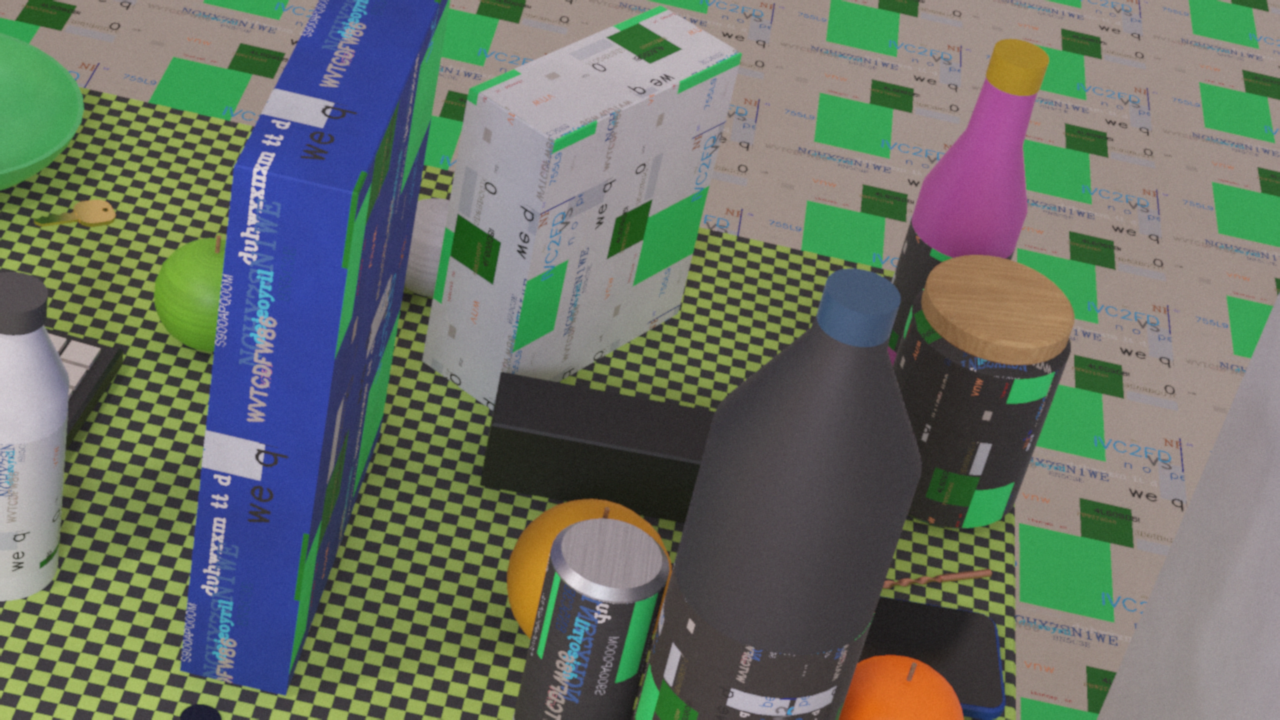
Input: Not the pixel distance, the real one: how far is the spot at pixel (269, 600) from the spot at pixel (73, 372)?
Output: 0.23 m
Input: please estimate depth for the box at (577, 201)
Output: 1.31 m
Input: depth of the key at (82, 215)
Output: 1.43 m
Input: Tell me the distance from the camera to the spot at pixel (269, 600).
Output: 1.13 m
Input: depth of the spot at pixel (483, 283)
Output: 1.33 m
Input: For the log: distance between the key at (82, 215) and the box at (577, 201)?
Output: 0.32 m
